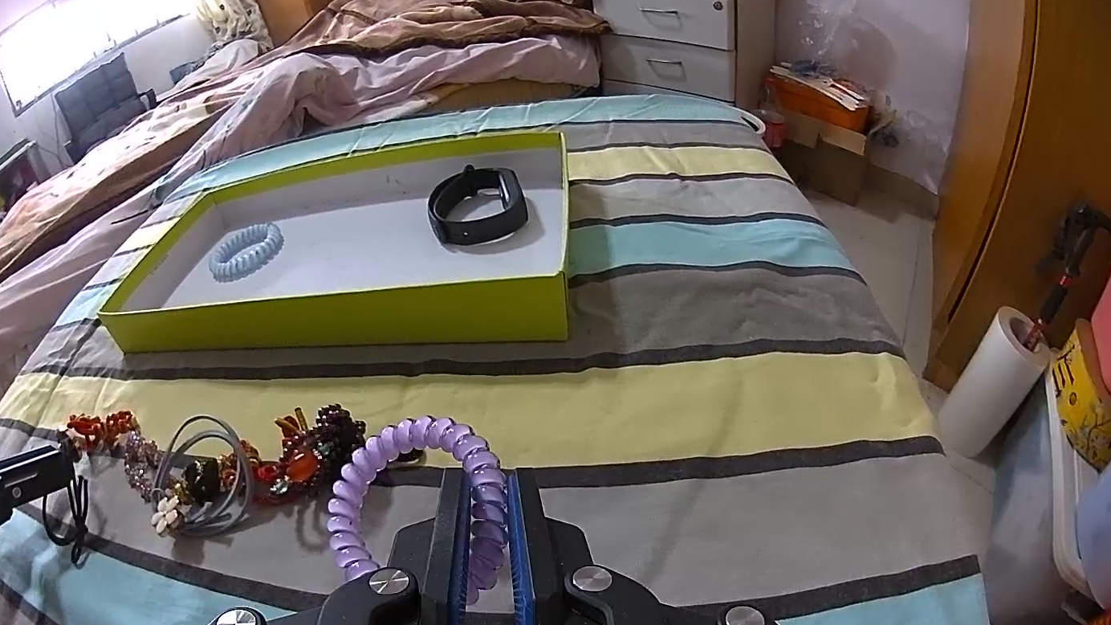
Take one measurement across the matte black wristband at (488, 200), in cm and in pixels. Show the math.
Physical span: about 5.5 cm
Edge pixels: (428, 213), (523, 193)
Apparent span = sqrt((523 - 428)^2 + (213 - 193)^2) = 97 px
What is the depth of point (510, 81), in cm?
102.5
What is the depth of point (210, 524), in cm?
16.8
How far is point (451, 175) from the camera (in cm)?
30.8
